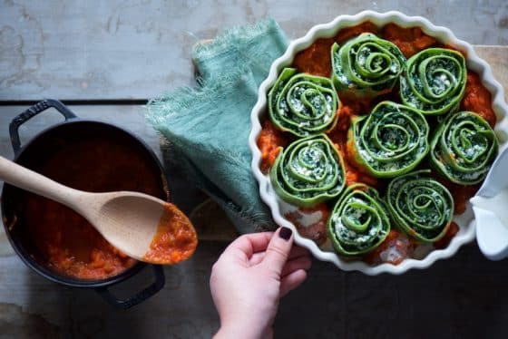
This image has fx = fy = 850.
Across, is the green pasta roll at <388, 140> bigger than 0.049 m? Return a boolean. true
Give the true size of the pot handle at <139, 295> along its longest axis. 0.067 m
What distance separates the pot handle at <139, 295> from the camera? 0.927 m
What's the camera's distance to the teal cloth napkin? 0.965 m
Report the depth value at the green pasta roll at <388, 140>. 0.899 m
